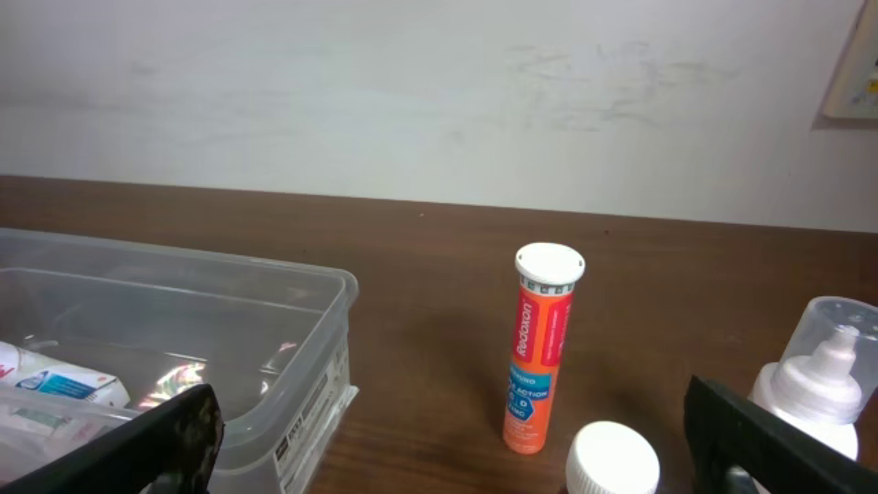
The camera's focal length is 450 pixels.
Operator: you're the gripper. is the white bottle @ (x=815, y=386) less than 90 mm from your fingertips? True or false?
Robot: False
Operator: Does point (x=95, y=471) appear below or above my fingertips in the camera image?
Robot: Below
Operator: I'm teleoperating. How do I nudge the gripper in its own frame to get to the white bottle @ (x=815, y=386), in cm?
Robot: 15.6 cm right, 5.6 cm down and 7.0 cm forward
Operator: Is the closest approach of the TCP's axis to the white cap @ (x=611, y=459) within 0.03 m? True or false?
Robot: False
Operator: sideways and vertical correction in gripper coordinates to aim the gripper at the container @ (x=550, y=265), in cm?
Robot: 5.6 cm right and 2.9 cm down
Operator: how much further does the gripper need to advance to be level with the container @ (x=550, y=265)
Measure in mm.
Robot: 124 mm
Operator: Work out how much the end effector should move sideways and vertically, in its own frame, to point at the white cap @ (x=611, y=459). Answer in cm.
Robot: 6.0 cm right and 5.8 cm down
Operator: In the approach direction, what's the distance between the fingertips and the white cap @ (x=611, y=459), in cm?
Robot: 3.6 cm
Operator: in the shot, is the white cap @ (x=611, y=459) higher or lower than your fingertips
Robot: Lower
